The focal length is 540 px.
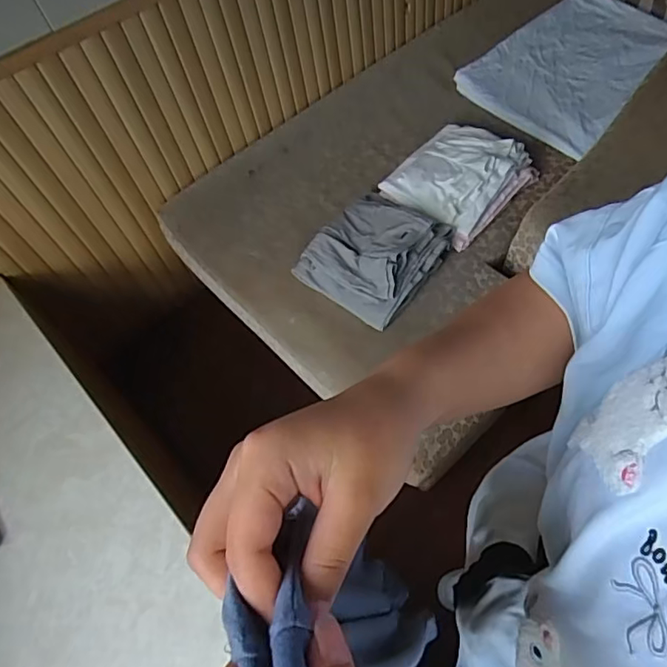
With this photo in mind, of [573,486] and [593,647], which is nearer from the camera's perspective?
[593,647]

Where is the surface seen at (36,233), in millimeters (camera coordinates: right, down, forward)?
(-669, -235, 1295)

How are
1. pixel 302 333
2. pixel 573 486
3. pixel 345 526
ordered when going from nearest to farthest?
pixel 345 526 → pixel 573 486 → pixel 302 333

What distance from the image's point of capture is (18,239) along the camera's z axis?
1275 mm

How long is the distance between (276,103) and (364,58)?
383 mm

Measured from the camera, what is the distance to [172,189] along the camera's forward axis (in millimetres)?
1450

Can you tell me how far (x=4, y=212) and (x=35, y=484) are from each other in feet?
1.915

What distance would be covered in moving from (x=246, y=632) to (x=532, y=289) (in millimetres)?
247

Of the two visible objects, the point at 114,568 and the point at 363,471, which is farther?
the point at 114,568

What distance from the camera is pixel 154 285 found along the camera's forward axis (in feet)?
5.336

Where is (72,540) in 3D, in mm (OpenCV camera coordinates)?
(-421, 335, 953)

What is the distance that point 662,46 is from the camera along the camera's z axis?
152.0 centimetres

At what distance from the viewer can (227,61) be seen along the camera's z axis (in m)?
1.307

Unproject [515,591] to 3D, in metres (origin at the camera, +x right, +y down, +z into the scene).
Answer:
(0.129, 0.180, 0.379)

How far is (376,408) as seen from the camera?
23.4cm

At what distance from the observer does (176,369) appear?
1.686 m

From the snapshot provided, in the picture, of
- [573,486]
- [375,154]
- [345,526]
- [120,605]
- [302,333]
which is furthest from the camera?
[375,154]

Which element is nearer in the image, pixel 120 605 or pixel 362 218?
pixel 120 605

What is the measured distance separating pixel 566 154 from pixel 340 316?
30.85 inches

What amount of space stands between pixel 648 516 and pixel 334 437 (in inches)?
5.17

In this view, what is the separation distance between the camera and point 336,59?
5.111 feet

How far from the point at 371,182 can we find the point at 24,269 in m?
0.850

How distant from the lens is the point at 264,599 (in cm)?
20.1
